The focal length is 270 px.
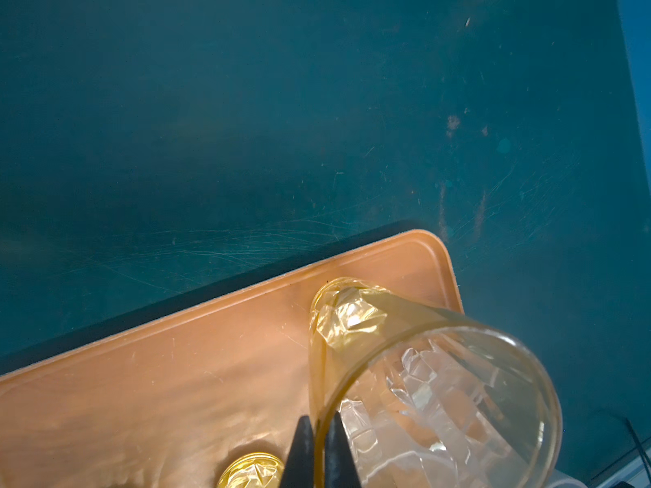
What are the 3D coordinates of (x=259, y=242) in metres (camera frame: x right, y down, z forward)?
(-0.055, 0.000, 0.225)

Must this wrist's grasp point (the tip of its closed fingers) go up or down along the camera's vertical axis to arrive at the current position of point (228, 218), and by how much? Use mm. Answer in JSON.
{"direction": "up", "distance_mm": 77}

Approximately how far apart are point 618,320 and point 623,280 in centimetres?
4.8

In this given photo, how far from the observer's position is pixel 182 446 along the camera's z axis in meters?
0.192

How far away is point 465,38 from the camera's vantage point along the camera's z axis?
12.11 inches

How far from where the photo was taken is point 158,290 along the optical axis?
0.199m

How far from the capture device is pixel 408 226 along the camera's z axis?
10.64 inches

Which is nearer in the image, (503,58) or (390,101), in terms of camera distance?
(390,101)

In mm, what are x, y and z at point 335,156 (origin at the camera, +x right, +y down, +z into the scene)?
(8, -71, 252)

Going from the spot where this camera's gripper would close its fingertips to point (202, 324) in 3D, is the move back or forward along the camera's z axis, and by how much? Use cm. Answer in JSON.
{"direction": "forward", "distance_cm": 11.4}

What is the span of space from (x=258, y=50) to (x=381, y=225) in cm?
17.4

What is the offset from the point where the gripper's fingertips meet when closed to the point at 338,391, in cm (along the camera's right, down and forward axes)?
(0.8, -1.9, -1.4)

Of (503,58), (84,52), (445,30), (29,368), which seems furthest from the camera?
(503,58)

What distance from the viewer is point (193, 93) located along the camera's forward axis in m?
0.219

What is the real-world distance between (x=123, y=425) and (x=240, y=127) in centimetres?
22.8

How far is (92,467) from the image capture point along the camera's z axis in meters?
0.174

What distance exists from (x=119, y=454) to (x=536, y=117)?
0.498m

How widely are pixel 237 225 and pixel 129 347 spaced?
11.4cm

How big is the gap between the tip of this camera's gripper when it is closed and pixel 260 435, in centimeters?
15.7

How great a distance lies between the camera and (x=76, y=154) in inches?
7.51

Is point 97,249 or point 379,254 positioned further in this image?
point 379,254

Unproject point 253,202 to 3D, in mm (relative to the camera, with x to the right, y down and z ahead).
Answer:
(-60, -30, 226)

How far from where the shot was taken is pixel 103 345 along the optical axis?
0.183 m

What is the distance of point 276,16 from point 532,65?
0.949 feet

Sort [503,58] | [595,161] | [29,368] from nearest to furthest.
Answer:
[29,368] → [503,58] → [595,161]

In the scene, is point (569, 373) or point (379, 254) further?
point (569, 373)

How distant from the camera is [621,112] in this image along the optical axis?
37.8 centimetres
